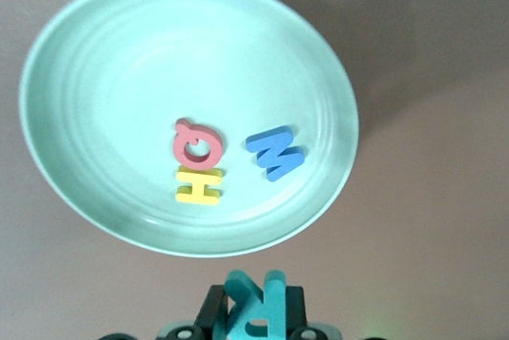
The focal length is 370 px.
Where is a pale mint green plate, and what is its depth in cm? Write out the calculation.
Position in the image: (154, 49)
Edges: (21, 114), (356, 114)
Size in pixels = 356 - 21 = 335 px
Physical size ≈ 19.0 cm
Depth = focal length · physical size / size in pixels = 370 · 19.0 / 335 = 21.0 cm
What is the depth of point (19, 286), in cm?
33.9
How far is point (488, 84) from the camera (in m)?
0.243
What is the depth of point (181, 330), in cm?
12.0
